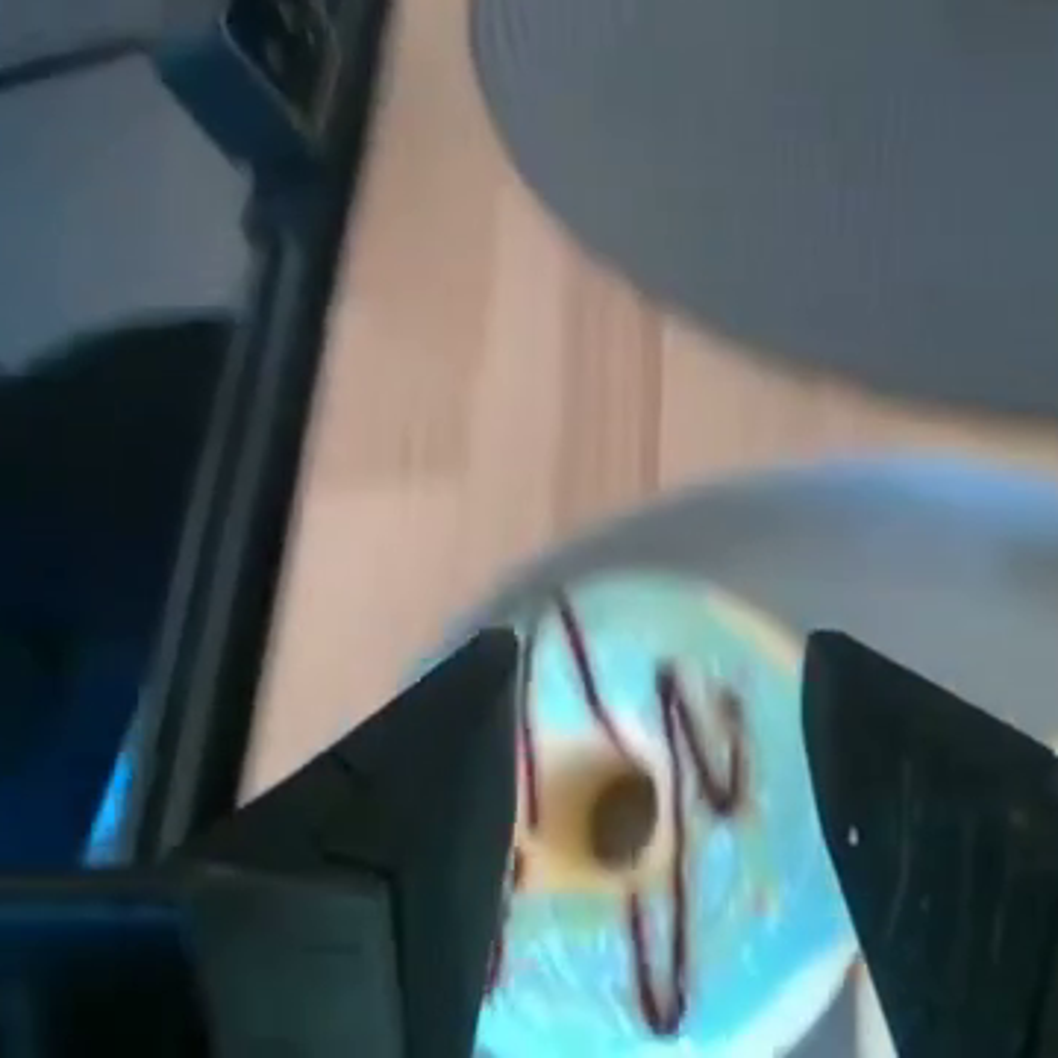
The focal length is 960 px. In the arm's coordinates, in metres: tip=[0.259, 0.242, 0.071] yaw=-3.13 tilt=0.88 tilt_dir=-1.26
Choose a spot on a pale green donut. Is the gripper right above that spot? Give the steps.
Pale green donut: at (615, 794)
Going straight down, the gripper lands at: (743, 766)
Error right in the picture ≈ -0.020 m
Error up in the picture ≈ -0.003 m
Picture right, in the arm's axes = (cos(yaw), sin(yaw)) = (cos(-3.13), sin(-3.13)) = (-1.000, -0.012)
Picture up, in the arm's axes = (-sin(yaw), cos(yaw)) = (0.012, -1.000)
Move = error right × picture right + error up × picture up = -0.020 × (-1.000, -0.012) + (-0.003) × (0.012, -1.000) = (0.020, 0.003) m
Goal = tip + move = (0.259, 0.242) + (0.020, 0.003) = (0.279, 0.245) m
Length of the move = √(0.020² + 0.003²) = 0.02022 m
Lined up (within 0.02 m)? 0.02022 ≥ 0.02, so no
